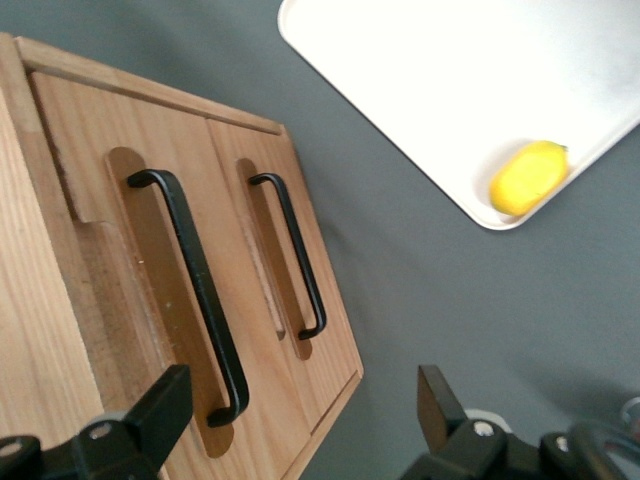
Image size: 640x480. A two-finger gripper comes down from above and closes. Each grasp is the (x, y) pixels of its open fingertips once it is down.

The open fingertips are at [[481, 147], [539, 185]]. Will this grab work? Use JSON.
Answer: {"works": false, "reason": "finger_hits_object"}

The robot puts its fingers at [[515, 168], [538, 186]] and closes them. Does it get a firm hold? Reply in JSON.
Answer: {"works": false, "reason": "too_narrow"}

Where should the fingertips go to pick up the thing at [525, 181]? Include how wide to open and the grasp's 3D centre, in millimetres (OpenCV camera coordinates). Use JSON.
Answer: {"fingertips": [[500, 154], [554, 201]], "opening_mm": 71, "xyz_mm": [207, -64, 392]}

